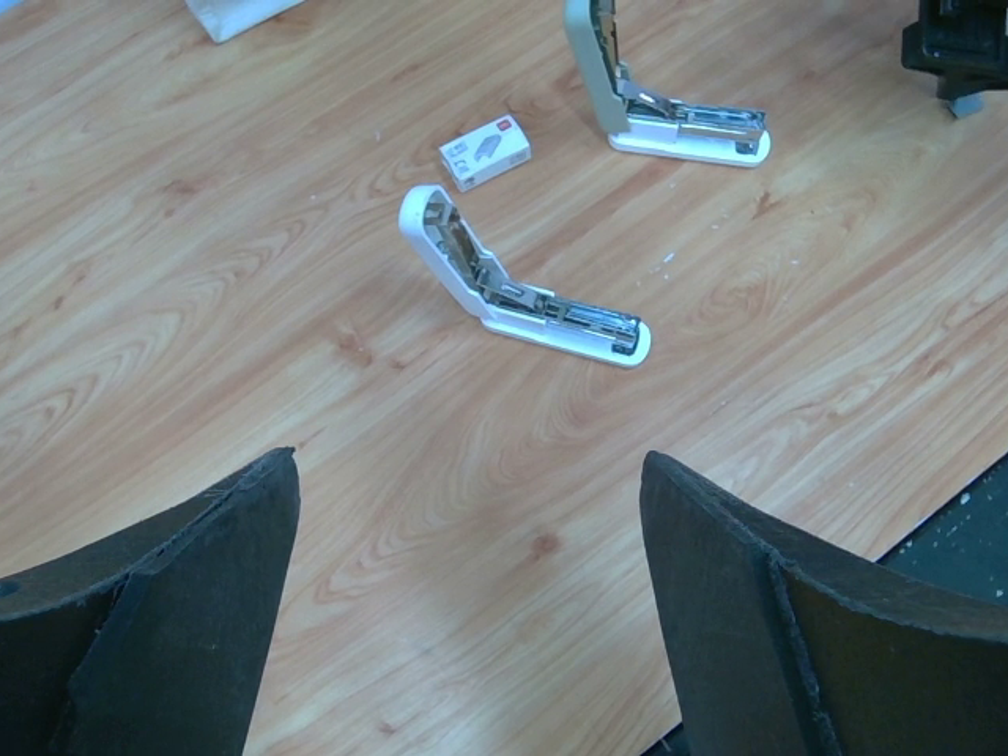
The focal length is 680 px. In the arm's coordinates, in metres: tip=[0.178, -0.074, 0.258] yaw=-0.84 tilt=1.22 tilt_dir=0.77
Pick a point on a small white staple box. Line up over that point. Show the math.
Small white staple box: pixel (487, 150)
Where the gripper would land: (512, 556)
Offset right in the picture: about -0.012 m
Offset up in the picture: about 0.261 m
Picture right, in the arm's axes = (cos(yaw), sin(yaw)) = (cos(-0.84), sin(-0.84)) = (0.667, -0.745)
Picture up, in the arm's axes = (-sin(yaw), cos(yaw)) = (0.745, 0.667)
Move = offset right * picture right + offset up * picture up = -0.012 * (0.667, -0.745) + 0.261 * (0.745, 0.667) = (0.186, 0.183) m
New position = tip + move = (0.178, -0.074) + (0.186, 0.183) = (0.364, 0.109) m
Length of the move = sqrt(0.186^2 + 0.183^2) = 0.261 m
Lined up to begin with (within 0.02 m)? 0.261 >= 0.02, so no
